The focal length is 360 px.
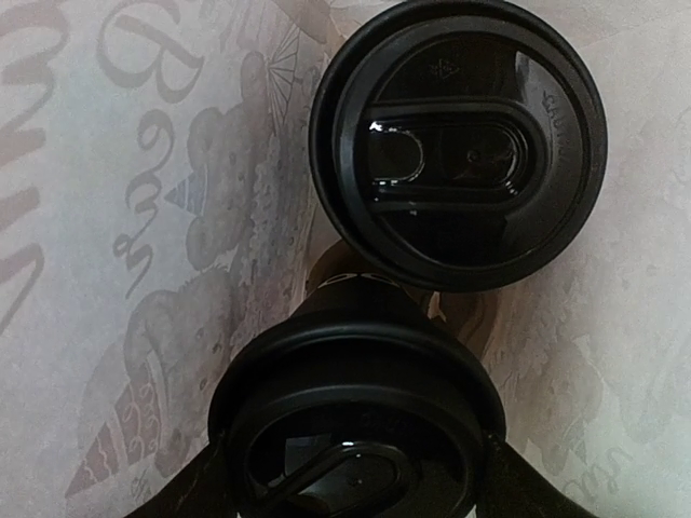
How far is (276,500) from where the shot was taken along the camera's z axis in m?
0.079

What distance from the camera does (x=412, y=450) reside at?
7.7 cm

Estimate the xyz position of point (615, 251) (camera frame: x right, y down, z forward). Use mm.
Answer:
(136, -7, 155)

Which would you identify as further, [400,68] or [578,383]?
[578,383]

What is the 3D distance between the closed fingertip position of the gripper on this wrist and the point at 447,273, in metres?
0.062

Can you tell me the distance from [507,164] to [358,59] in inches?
2.05

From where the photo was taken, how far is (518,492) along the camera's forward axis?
0.062 metres

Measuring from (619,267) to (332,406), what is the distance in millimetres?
166

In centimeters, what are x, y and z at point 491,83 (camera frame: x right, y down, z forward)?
(4.0, -5.2, 8.9)

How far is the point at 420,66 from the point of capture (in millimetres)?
91

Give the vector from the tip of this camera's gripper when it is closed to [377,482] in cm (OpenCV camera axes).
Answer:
(0.5, 0.1, -1.2)

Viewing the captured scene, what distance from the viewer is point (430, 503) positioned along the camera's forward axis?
8.0cm

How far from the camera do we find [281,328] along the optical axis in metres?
0.089

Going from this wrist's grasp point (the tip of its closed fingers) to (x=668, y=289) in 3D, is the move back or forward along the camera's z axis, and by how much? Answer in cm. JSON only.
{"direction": "forward", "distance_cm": 4.2}

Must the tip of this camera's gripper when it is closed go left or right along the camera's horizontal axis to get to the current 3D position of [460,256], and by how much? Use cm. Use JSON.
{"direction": "right", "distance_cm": 3.3}

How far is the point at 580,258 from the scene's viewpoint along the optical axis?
170 millimetres

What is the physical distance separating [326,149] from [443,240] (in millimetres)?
45

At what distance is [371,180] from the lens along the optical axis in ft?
0.350

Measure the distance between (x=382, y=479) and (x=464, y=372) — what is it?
0.034 m

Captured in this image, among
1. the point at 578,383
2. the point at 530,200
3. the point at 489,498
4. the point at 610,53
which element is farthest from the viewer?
the point at 578,383

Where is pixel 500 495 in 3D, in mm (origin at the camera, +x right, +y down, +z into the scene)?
(34, 53, 68)

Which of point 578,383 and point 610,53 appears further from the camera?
point 578,383

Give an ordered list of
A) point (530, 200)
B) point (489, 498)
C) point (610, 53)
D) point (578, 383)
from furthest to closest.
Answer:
point (578, 383)
point (610, 53)
point (530, 200)
point (489, 498)

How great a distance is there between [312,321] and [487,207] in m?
0.060

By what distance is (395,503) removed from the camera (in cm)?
8.0

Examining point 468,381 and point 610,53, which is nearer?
point 468,381
